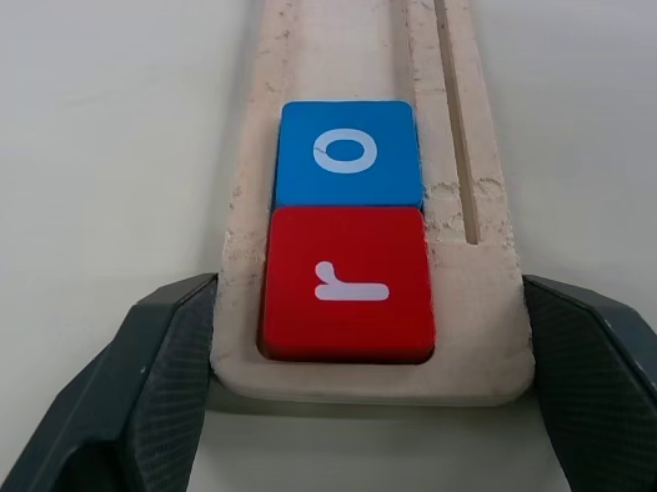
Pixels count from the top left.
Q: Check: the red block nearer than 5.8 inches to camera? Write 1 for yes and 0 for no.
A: 1
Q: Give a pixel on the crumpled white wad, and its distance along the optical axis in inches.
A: I'd need a view that shows the crumpled white wad, and this one doesn't.
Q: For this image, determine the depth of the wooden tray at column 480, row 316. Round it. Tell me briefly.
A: That's 4 inches.
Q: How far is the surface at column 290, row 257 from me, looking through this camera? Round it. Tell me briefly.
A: I'd say 4 inches.
